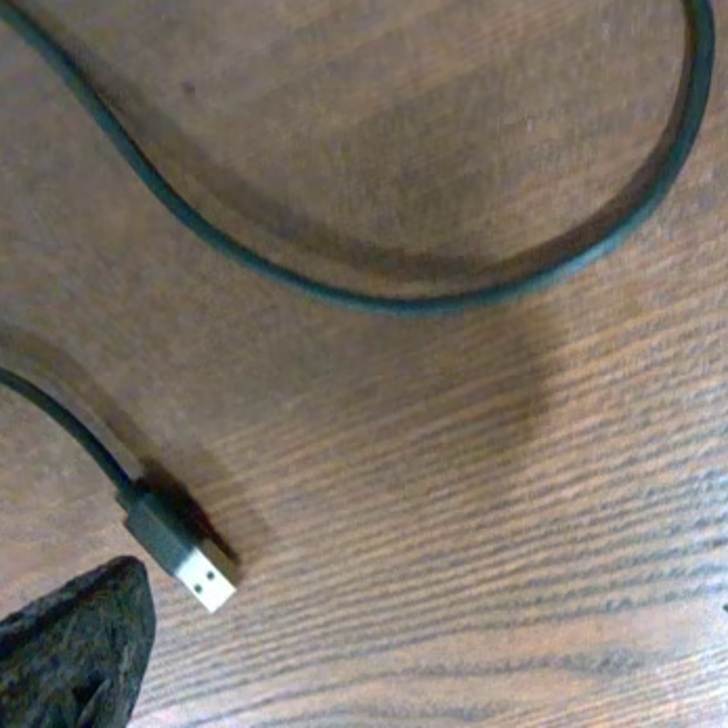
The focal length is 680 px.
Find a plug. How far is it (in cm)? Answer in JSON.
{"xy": [185, 552], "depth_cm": 15.2}
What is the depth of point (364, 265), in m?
0.15
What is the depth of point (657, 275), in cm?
14.2
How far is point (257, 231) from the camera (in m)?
0.15
